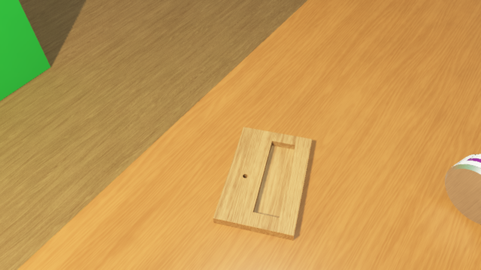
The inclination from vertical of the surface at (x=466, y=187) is 0°.
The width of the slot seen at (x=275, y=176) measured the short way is 0.034m.
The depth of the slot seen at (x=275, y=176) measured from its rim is 0.011m.
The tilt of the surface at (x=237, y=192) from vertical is 90°.
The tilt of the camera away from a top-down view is 40°.
